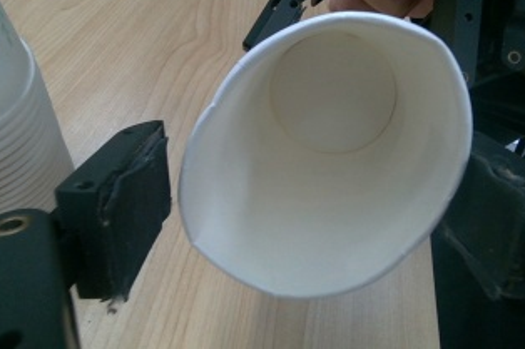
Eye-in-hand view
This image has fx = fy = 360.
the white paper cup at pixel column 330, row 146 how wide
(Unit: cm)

Around 6.2 centimeters, I'd say.

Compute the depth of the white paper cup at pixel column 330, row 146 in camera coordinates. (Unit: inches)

I'd estimate 5.6 inches.

